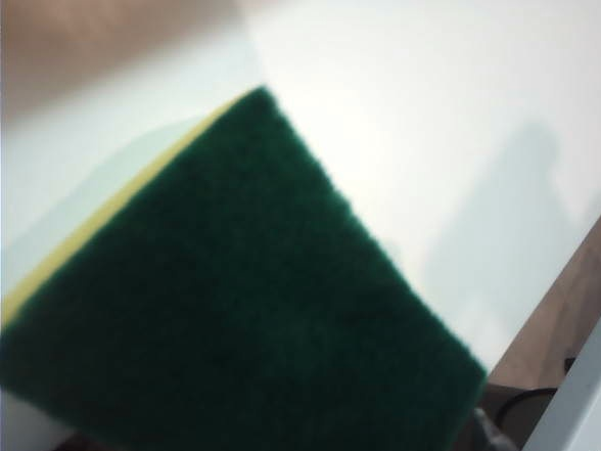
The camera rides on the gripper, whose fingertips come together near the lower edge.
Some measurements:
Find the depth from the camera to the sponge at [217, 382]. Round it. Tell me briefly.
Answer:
Maybe 9 cm.
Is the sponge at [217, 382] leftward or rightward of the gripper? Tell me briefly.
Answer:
Left, that's it.
